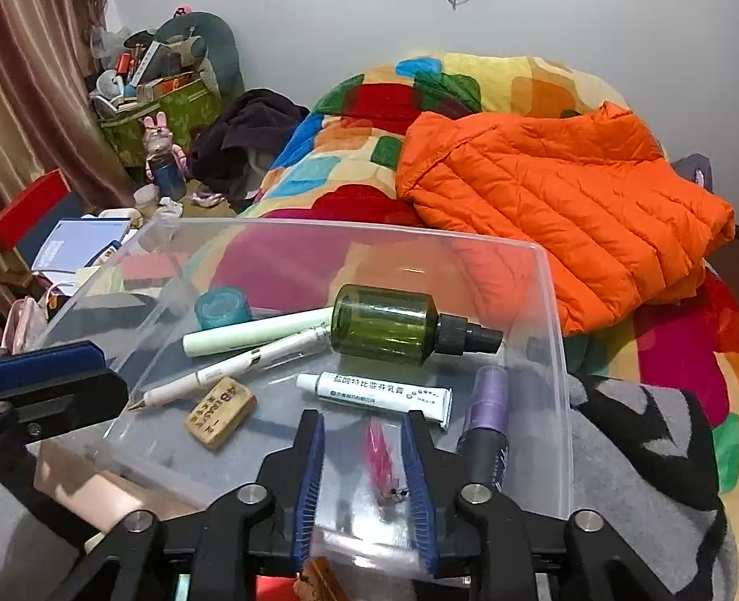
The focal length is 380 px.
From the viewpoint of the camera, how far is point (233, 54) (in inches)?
55.13

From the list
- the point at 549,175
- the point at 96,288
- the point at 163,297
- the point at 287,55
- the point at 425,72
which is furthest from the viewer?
the point at 287,55

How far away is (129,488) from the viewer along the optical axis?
135 millimetres

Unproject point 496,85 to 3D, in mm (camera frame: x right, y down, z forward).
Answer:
(260, -443, 647)

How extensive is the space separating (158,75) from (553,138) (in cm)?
173.5

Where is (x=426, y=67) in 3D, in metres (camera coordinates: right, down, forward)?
(0.125, -0.505, 0.695)

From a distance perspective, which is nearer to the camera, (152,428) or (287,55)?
(152,428)

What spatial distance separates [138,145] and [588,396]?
6.405ft

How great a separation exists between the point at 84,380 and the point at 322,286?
0.517 feet

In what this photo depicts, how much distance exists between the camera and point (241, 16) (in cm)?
131.0

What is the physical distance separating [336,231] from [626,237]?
0.315m

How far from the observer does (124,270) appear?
21.0 centimetres

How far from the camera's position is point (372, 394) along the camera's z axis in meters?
0.191

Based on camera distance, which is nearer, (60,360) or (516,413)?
(60,360)

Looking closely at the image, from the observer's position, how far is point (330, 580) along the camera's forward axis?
11.7cm

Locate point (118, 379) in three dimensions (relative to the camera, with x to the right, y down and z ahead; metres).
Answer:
(-0.087, 0.026, 0.107)

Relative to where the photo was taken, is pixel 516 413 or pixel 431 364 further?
pixel 431 364

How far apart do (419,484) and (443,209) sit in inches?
15.20

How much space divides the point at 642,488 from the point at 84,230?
41.39 inches

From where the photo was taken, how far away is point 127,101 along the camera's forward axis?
52.28 inches

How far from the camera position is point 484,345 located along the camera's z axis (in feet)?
0.661

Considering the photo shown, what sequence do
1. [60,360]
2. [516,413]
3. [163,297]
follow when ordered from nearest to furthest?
[60,360], [516,413], [163,297]

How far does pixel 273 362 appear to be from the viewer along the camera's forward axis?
21.9 cm
